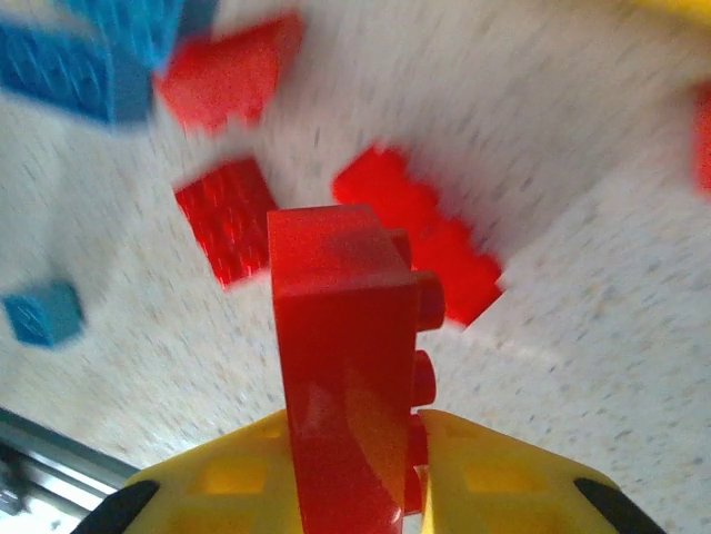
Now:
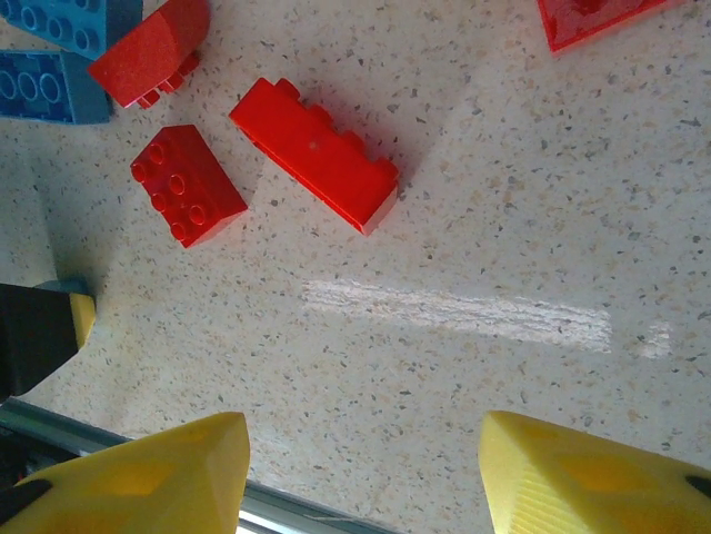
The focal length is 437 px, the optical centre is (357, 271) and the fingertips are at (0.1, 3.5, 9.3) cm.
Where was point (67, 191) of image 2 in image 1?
[76, 189]
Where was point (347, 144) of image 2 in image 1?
[454, 234]
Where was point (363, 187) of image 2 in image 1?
[473, 287]
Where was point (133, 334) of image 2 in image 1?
[126, 350]
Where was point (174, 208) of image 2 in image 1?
[222, 246]
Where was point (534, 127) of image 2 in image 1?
[649, 247]
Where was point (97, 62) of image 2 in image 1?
[168, 77]
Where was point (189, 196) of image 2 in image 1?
[243, 238]
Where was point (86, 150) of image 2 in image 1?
[109, 149]
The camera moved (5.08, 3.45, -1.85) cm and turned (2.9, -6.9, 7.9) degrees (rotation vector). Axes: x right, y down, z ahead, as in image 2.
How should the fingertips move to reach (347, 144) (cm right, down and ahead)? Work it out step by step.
In image 1: (454, 234)
Lens distortion: small
With the camera's turn undone = (454, 234) rotated by (-2.9, 6.9, -7.9) degrees = (506, 238)
Parallax in x = 506 − 347 = 159 px
Pixels from centre = 506 − 357 = 149 px
Depth = (focal length × move right − pixels from centre × move ahead) / parallax = (437 × 5.08 − 149 × (-1.85)) / 159 = (2219.96 − (-275.65)) / 159 = 2495.61 / 159 = 15.7 cm
Right of the camera = (x − centre x) × depth / focal length = (347 − 357) × 15.7 / 437 = -0.4 cm
Down from the camera = (y − centre y) × depth / focal length = (144 − 271) × 15.7 / 437 = -4.6 cm
Offset = (right, down, depth) − fingertips = (-0.4, -4.6, 15.7) − (0.1, 3.5, 9.3) = (-0.5, -8.1, 6.4) cm
If I closed now, would that point be between the fingertips? no
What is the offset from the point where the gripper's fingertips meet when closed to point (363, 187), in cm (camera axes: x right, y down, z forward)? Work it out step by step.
In image 1: (473, 287)
Lens distortion: small
With the camera's turn undone = (473, 287) rotated by (-2.9, 6.9, -7.9) degrees = (534, 290)
Parallax in x = 534 − 363 = 171 px
Pixels from centre = 534 − 357 = 177 px
Depth = (focal length × move right − pixels from centre × move ahead) / parallax = (437 × 5.08 − 177 × (-1.85)) / 171 = (2219.96 − (-327.45)) / 171 = 2547.41 / 171 = 14.9 cm
Right of the camera = (x − centre x) × depth / focal length = (363 − 357) × 14.9 / 437 = 0.2 cm
Down from the camera = (y − centre y) × depth / focal length = (187 − 271) × 14.9 / 437 = -2.9 cm
Offset = (right, down, depth) − fingertips = (0.2, -2.9, 14.9) − (0.1, 3.5, 9.3) = (0.1, -6.4, 5.6) cm
If I closed now, would that point be between the fingertips? no
